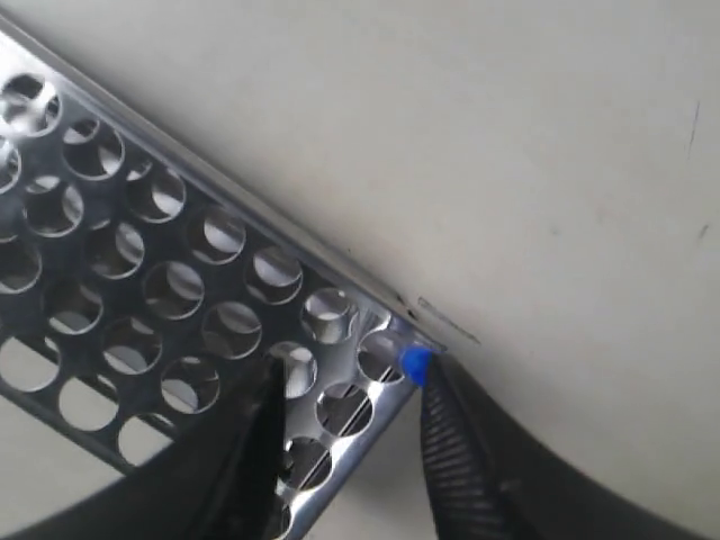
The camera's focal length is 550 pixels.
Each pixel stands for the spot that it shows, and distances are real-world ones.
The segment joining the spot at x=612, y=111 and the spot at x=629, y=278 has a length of 9.0 centimetres.
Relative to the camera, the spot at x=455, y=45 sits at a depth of 28.9 centimetres.
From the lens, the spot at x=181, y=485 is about 6.9 centimetres away.
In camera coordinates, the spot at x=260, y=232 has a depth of 20.1 centimetres.
